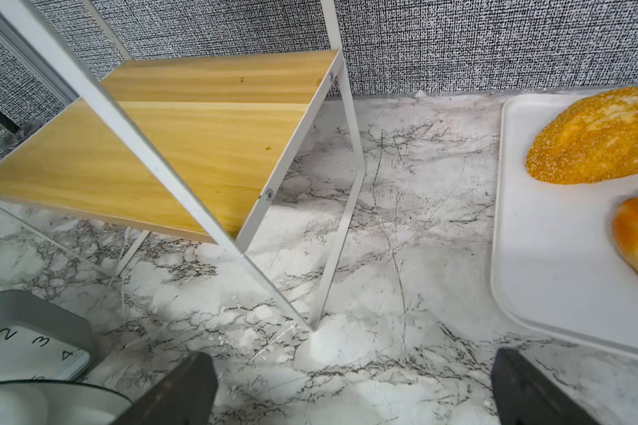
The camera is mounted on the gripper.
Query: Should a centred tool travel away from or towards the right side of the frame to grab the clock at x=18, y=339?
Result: Away from
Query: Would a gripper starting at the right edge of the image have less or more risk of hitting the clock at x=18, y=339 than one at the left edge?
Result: Less
